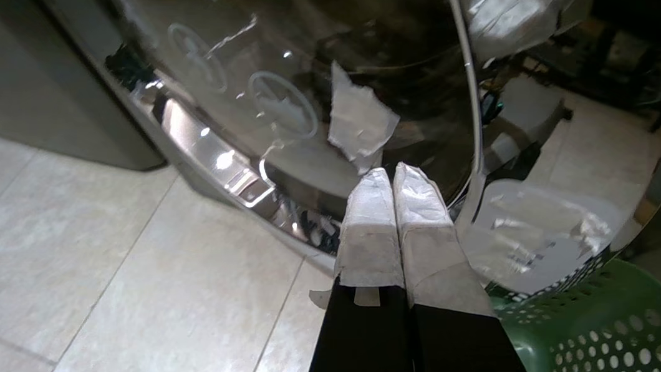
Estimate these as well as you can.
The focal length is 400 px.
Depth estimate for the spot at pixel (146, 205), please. 89.1 cm
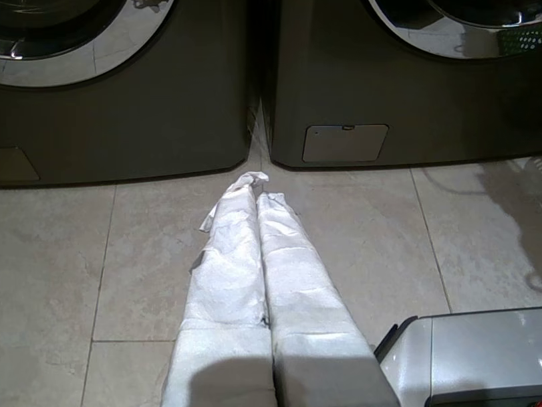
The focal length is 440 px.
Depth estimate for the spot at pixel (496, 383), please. 53.4 cm
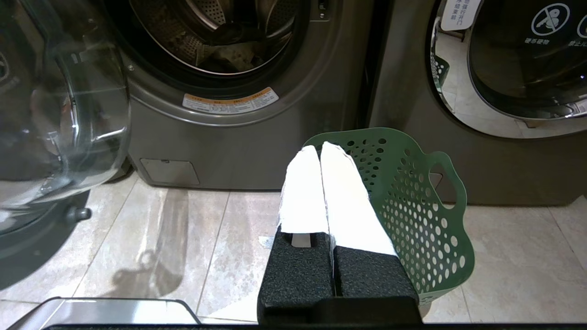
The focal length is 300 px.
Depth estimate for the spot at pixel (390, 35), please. 58.7 cm
